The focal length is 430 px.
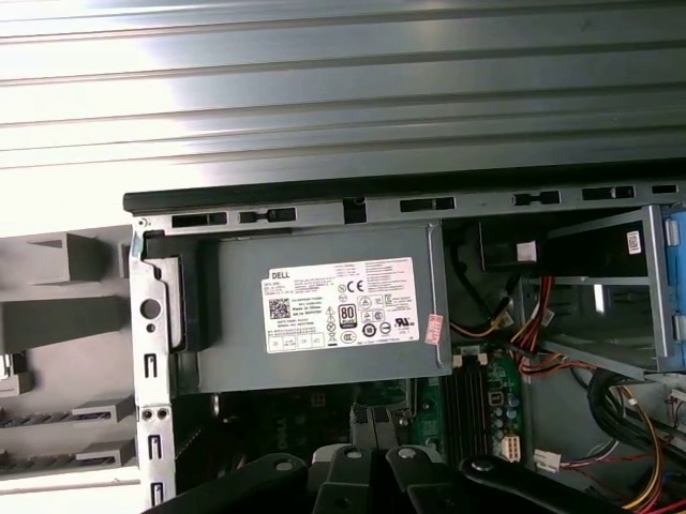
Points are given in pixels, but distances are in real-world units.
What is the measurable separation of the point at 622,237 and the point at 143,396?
0.883ft

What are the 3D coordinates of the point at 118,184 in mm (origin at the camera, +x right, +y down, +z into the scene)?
(-201, -70, 376)

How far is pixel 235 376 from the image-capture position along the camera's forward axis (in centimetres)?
21.3

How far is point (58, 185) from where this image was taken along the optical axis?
1.230 feet

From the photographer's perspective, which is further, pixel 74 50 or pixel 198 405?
pixel 74 50

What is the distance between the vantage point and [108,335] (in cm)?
36.4

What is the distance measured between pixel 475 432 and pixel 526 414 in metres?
0.050

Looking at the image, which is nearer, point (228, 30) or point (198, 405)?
point (198, 405)

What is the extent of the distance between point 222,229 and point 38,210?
10.73 inches

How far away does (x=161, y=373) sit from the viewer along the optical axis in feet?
0.649

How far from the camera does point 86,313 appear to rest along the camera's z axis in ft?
1.035

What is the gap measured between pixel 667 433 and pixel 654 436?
0.251ft

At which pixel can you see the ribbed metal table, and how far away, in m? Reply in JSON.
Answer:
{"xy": [322, 85], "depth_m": 0.382}

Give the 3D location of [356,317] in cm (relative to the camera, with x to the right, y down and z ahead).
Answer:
(0.7, 2.8, 21.5)

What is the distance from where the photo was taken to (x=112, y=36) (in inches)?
14.98

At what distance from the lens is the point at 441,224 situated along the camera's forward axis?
0.218 m

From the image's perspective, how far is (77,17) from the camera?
38.0cm

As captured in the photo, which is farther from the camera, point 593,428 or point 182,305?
point 593,428
